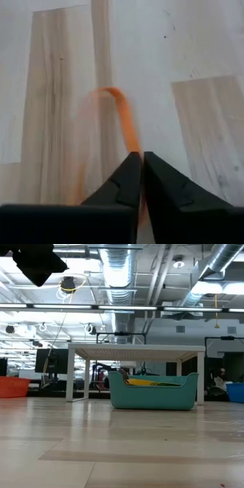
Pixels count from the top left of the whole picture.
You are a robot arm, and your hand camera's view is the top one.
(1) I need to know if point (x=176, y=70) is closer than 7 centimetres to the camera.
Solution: no
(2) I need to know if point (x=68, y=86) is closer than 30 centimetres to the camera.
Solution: yes
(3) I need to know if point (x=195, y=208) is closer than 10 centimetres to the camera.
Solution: yes
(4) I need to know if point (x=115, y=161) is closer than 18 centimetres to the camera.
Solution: yes
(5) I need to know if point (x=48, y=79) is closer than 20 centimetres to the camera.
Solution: yes
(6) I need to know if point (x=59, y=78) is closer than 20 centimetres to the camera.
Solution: yes
